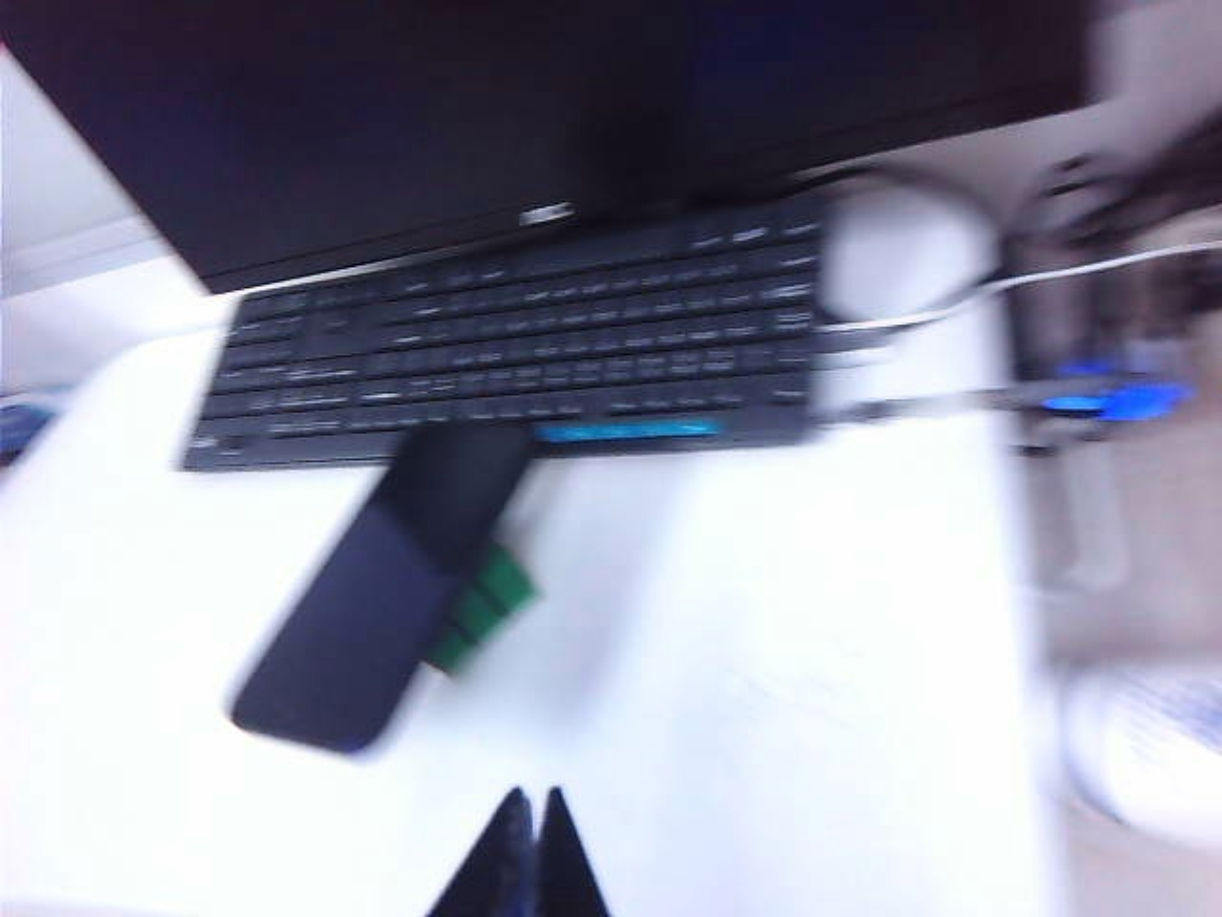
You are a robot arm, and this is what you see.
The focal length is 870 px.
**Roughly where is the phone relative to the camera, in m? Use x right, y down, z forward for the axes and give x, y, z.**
[-0.101, 0.054, 0.369]

